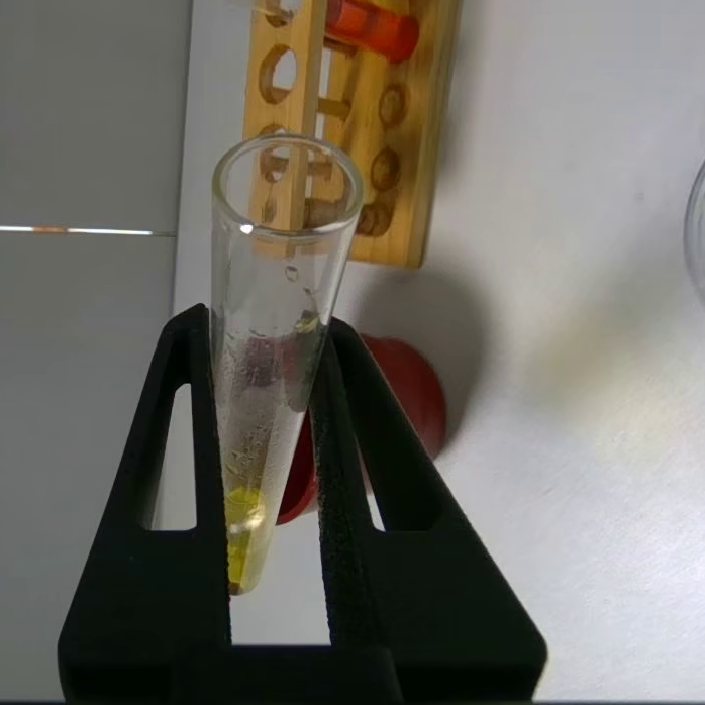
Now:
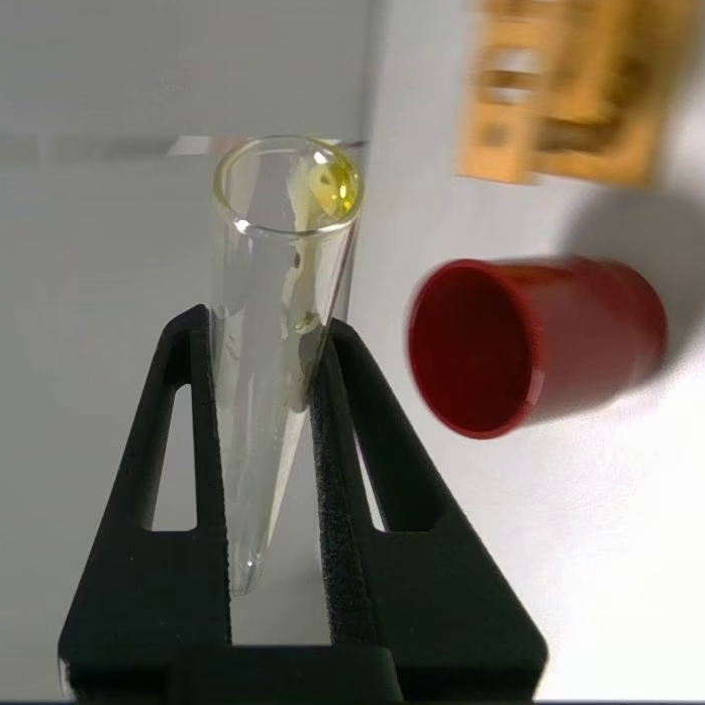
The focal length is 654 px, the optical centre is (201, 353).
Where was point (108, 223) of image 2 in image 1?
out of view
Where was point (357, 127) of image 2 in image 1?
[171, 220]
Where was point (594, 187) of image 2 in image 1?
[372, 268]
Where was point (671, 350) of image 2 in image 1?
[452, 423]
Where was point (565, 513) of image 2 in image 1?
hidden
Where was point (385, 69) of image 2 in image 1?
[187, 164]
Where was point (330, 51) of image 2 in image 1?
[132, 146]
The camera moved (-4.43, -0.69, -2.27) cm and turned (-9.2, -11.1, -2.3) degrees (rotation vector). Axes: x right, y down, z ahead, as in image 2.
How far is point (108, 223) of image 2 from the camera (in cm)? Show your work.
In image 1: out of view, so can't triangulate
Depth ≈ 43.9 cm
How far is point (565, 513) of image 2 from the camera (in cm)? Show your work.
In image 1: hidden, so can't triangulate
Depth ≈ 35.9 cm
